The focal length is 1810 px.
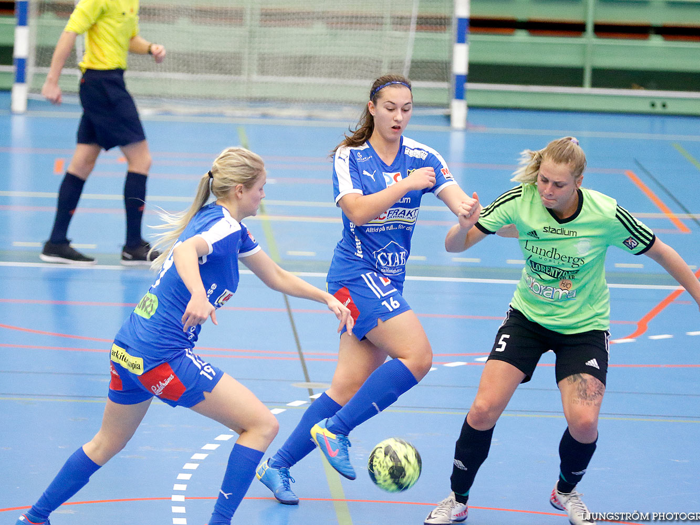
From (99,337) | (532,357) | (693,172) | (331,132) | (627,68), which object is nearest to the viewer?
(532,357)

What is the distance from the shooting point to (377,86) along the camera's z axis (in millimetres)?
8094

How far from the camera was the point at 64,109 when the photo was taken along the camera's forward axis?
93.7 feet

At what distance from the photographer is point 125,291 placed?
13.6 m

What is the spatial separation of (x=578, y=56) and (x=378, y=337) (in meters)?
24.9

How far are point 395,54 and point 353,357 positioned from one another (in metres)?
22.5

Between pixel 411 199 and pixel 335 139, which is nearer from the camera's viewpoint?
pixel 411 199

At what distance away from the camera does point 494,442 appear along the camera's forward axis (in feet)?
30.1

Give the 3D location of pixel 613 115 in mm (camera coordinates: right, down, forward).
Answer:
(4545, -2531, 31189)

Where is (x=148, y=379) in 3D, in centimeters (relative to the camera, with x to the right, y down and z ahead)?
(-73, 42, 651)

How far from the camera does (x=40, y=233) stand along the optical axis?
16.4 metres

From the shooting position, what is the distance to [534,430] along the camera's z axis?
372 inches

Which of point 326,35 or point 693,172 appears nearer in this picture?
point 693,172

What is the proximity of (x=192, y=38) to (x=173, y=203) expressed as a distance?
1203 centimetres

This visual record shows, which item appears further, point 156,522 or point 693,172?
point 693,172

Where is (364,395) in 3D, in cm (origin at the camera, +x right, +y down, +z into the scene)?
(6, 57, 769)

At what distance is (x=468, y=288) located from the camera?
1448cm

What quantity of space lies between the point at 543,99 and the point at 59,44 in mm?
18274

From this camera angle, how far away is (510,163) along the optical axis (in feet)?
76.3

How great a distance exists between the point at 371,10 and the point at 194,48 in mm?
2973

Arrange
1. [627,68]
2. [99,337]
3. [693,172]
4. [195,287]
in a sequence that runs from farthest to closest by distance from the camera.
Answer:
[627,68] > [693,172] > [99,337] > [195,287]

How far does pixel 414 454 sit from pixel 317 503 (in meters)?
0.64

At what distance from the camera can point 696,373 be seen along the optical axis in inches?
443
